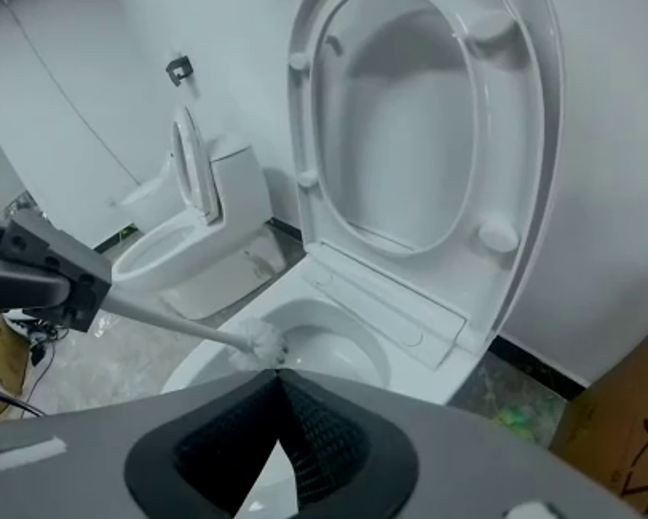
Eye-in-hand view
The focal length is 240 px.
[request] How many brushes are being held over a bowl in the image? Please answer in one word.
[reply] One
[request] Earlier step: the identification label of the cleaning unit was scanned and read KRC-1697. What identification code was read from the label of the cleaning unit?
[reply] KRC-1697
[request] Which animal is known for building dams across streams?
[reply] The beaver
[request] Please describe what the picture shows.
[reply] A robotic device holds a white brush at the bowl of a white toilet with its lid raised, while other white fixtures stand against the wall behind it.
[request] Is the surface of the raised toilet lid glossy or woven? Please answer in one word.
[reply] Glossy
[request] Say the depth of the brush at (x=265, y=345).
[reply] 35 cm
